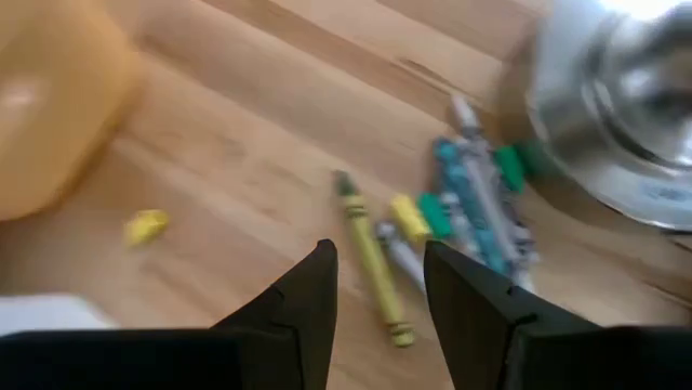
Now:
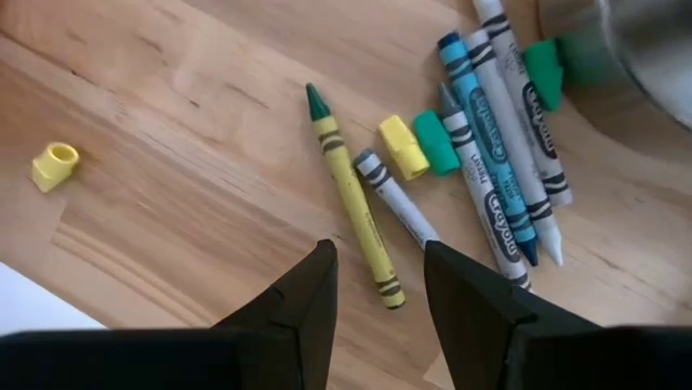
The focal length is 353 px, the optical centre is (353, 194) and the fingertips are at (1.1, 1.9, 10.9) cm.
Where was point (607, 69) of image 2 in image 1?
[549, 166]
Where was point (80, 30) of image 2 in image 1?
[178, 130]
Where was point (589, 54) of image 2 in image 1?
[537, 156]
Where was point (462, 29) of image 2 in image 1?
[450, 136]
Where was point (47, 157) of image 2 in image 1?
[143, 220]
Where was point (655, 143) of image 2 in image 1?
[592, 216]
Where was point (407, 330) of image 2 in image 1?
[415, 368]
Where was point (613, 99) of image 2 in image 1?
[560, 185]
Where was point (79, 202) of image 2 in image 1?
[160, 255]
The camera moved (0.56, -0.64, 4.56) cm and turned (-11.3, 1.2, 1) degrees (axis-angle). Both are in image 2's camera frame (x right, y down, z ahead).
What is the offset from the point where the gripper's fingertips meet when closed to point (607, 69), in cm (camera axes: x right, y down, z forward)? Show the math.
In image 1: (549, 166)
Lens distortion: small
Corrected for the turn = (549, 166) rotated by (11.3, -1.2, -1) degrees = (545, 91)
Disparity in x = 545 − 607 = -62 px
Pixels from centre = 545 − 353 = 192 px
Depth = (focal length × move right − pixels from centre × move ahead) / disparity = (353 × 0.56 − 192 × 4.56) / (-62) = (197.68 − 875.52) / (-62) = -677.84 / (-62) = 10.9 cm
Right of the camera ≈ 8.0 cm
Down from the camera ≈ -3.9 cm
Offset = (right, down, depth) − fingertips = (8.0, -3.9, 10.9) − (1.1, 1.9, 10.9) = (6.9, -5.8, 0.0) cm
Is that point where the fingertips would close? no
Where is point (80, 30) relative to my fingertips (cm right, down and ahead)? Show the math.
In image 1: (178, 130)
Lens distortion: small
Corrected for the turn = (178, 130) rotated by (11.3, -1.2, -1) degrees = (156, 57)
Disparity in x = 156 − 80 = 76 px
Pixels from centre = 156 − 353 = -197 px
Depth = (focal length × move right − pixels from centre × move ahead) / disparity = (353 × 0.56 − (-197) × 4.56) / 76 = (197.68 − (-898.32)) / 76 = 1096 / 76 = 14.4 cm
Right of the camera ≈ -11.3 cm
Down from the camera ≈ -6.8 cm
Offset = (right, down, depth) − fingertips = (-11.3, -6.8, 14.4) − (1.1, 1.9, 10.9) = (-12.4, -8.7, 3.5) cm
Is that point where the fingertips would close? no
